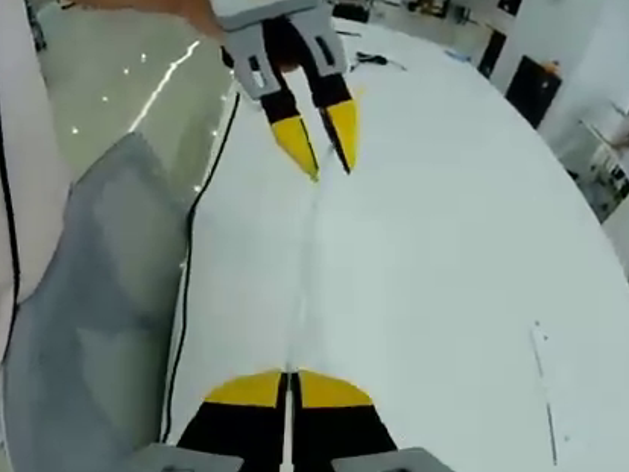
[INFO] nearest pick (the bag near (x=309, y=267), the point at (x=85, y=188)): The point at (x=85, y=188).
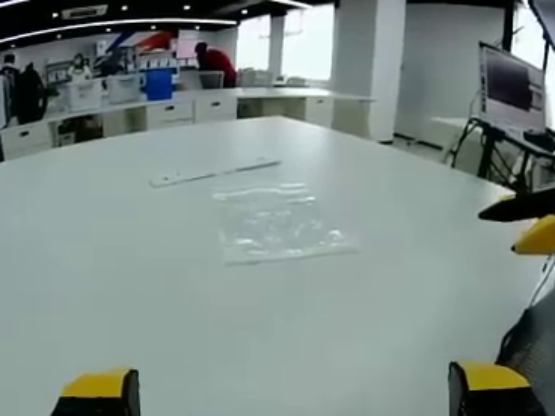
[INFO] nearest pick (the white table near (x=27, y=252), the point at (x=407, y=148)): The white table near (x=27, y=252).
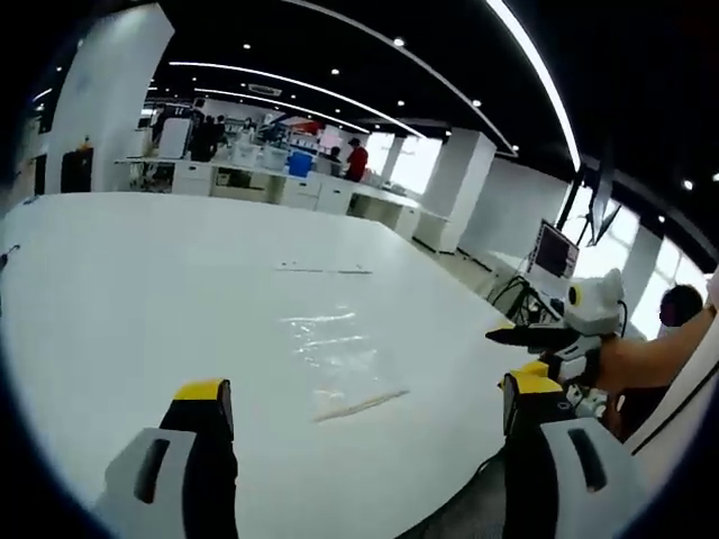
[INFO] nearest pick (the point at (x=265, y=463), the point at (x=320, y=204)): The point at (x=265, y=463).
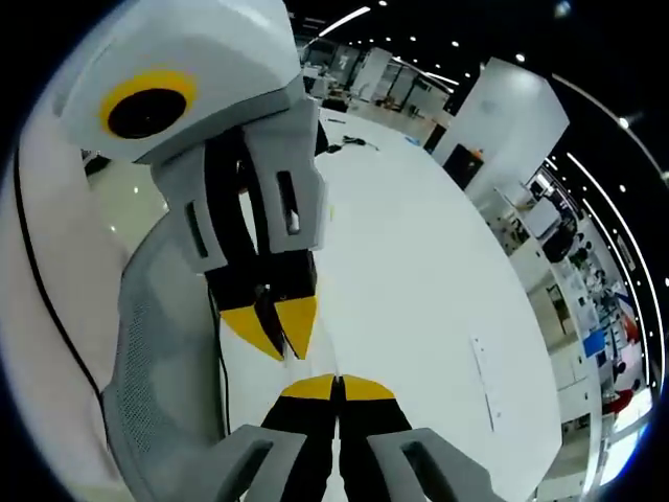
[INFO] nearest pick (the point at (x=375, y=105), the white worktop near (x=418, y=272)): The white worktop near (x=418, y=272).
